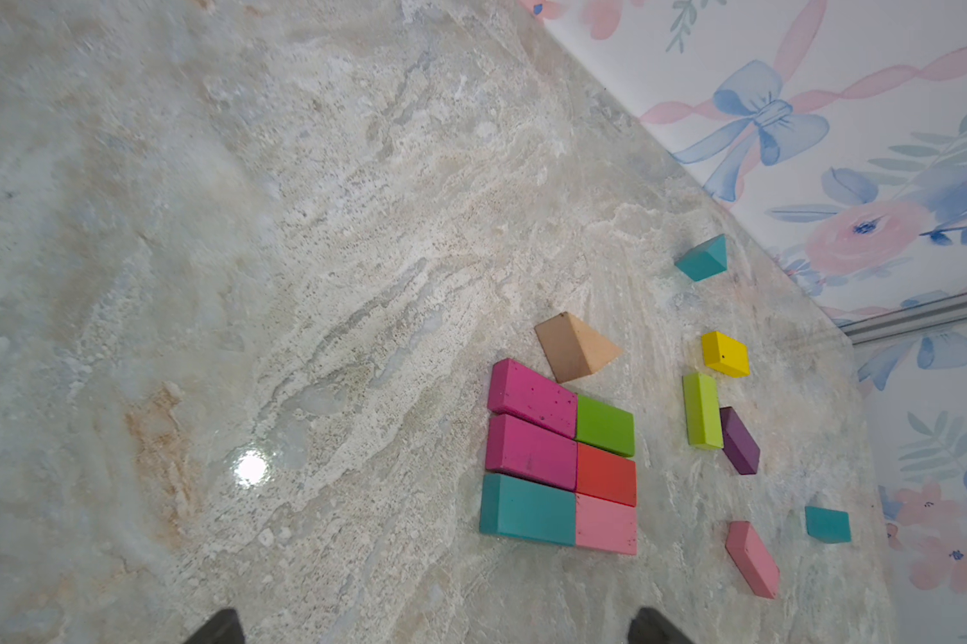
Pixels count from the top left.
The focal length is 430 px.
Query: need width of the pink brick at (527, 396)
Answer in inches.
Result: Approximately 1.1 inches
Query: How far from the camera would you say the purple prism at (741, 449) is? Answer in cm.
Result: Approximately 39.5 centimetres
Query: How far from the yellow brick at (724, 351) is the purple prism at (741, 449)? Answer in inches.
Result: Approximately 3.5 inches
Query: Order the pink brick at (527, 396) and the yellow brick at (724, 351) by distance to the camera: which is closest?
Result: The pink brick
